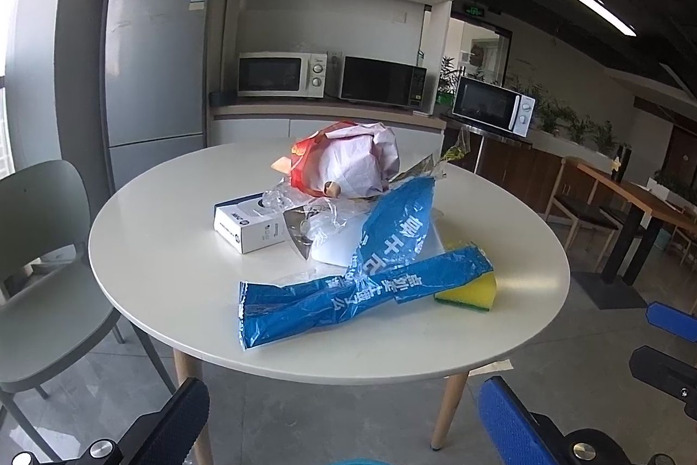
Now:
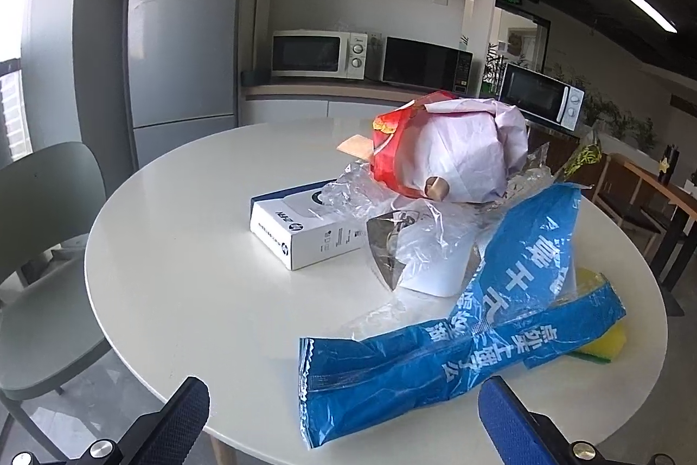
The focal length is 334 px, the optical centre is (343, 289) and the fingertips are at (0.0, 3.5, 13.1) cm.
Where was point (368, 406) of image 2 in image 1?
[281, 323]
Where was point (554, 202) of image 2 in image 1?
[420, 192]
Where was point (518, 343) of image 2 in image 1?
[385, 284]
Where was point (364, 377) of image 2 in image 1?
[280, 308]
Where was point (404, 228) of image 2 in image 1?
[311, 216]
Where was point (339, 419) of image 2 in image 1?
[263, 330]
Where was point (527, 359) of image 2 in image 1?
[395, 297]
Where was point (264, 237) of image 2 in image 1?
[223, 233]
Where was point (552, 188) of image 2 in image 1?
[415, 181]
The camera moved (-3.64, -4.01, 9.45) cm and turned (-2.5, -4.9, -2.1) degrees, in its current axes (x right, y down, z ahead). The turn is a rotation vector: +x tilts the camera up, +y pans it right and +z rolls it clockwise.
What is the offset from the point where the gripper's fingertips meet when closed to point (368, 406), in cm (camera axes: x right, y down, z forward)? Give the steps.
Match in image 1: (281, 323)
Lens distortion: small
Corrected for the turn = (281, 323) rotated by (2.5, 4.9, 2.1) degrees = (309, 306)
Parallax in y = 306 − 406 = -100 px
Pixels from centre = 306 − 289 = 17 px
Depth = (focal length × move down − pixels from centre × move ahead) ÷ parallax = (334 × (-4.01) − 17 × 9.45) ÷ (-100) = (-1339.34 − 160.65) ÷ (-100) = -1499.99 ÷ (-100) = 15.0 cm
Right of the camera ≈ 1.1 cm
Down from the camera ≈ 5.5 cm
From the fingertips = (right, down, depth) − fingertips = (1.1, 5.5, 15.0) − (0.0, 3.5, 13.1) = (1.1, 2.0, 1.9) cm
Would the fingertips close on that exact spot? no
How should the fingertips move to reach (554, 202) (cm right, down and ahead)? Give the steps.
Match in image 1: (420, 192)
Lens distortion: too large to triangulate
Depth ≈ 15.9 cm
Right of the camera ≈ 12.1 cm
Down from the camera ≈ -4.9 cm
From the fingertips = (right, down, depth) − fingertips = (12.1, -4.9, 15.9) − (0.0, 3.5, 13.1) = (12.1, -8.4, 2.8) cm
Would the fingertips close on that exact spot? no
